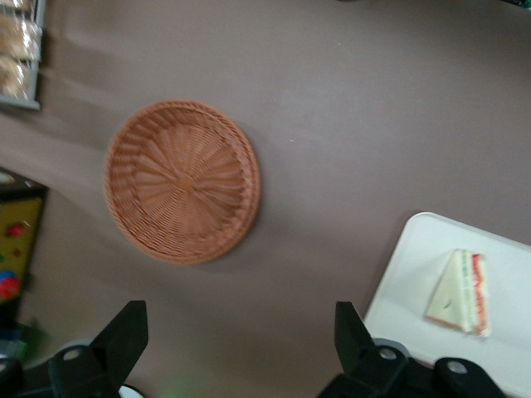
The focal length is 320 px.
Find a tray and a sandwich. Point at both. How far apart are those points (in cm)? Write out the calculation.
Tray: pixel (414, 265), depth ≈ 58.3 cm
Sandwich: pixel (460, 293), depth ≈ 57.5 cm
Gap across the image ≈ 9.4 cm
Depth gap = 58.3 - 57.5 = 0.8 cm
Straight-line distance = √(gap across the image² + depth gap²) = √(9.4² + 0.8²) = 9.4 cm
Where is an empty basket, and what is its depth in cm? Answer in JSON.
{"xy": [183, 181], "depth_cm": 61.1}
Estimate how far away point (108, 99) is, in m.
0.623
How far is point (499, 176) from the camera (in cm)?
54.5
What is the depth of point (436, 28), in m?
0.527
